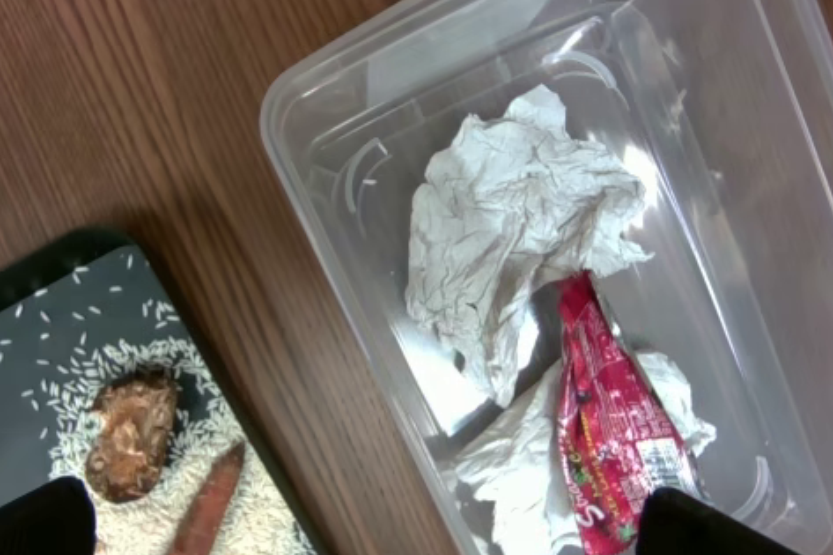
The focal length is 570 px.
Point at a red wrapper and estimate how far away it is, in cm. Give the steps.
Position in the image: (622, 448)
Edges: (558, 425), (657, 400)
Span in the image = √((657 - 558)² + (425 - 400)²) = 102 px
Physical span ≈ 4.7 cm
Depth = focal length × physical span / span in the image = 570 × 4.7 / 102 = 26.3 cm
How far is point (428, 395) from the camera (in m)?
0.31
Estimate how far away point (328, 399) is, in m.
0.31
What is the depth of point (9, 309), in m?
0.29
